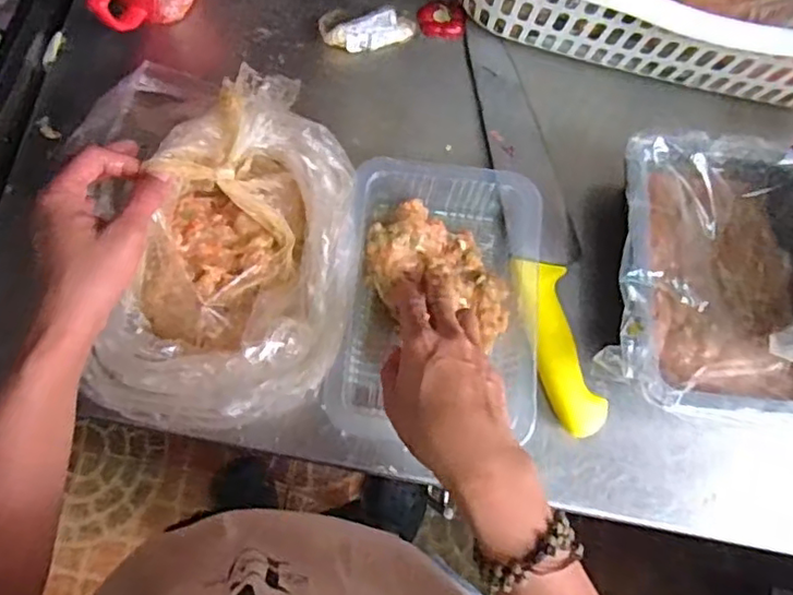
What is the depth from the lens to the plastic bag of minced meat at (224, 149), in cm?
43.3
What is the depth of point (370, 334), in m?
0.450
